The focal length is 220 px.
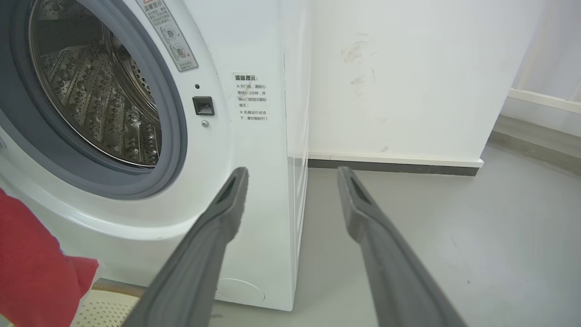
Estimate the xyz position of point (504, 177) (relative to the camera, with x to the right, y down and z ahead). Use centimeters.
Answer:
(87.8, 6.8, 87.9)

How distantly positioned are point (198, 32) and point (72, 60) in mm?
517

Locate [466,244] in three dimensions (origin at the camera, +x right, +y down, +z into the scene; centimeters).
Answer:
(51.7, 24.4, 63.3)

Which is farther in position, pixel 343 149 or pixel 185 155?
pixel 343 149

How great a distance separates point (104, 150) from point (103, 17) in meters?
0.335

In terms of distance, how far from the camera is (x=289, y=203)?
312mm

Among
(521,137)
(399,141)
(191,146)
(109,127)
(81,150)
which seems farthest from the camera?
(521,137)

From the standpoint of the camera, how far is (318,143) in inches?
37.28

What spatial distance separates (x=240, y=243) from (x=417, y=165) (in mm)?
823

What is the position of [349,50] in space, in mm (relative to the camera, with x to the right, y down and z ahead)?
(202, -370, 744)

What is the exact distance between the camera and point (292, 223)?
35.5 centimetres

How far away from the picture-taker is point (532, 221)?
0.684m

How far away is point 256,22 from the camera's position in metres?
0.195

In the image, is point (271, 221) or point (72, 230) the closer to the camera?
point (271, 221)

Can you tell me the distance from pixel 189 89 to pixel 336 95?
661 millimetres

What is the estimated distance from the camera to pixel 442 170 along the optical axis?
0.906 metres

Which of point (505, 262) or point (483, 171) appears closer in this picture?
point (505, 262)

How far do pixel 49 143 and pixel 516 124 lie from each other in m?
1.835

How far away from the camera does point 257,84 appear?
8.85 inches

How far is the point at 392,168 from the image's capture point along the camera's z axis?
941mm

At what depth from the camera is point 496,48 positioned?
26.27 inches

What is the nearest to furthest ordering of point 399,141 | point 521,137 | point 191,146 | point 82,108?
1. point 191,146
2. point 82,108
3. point 399,141
4. point 521,137

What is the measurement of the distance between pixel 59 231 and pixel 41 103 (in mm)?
262
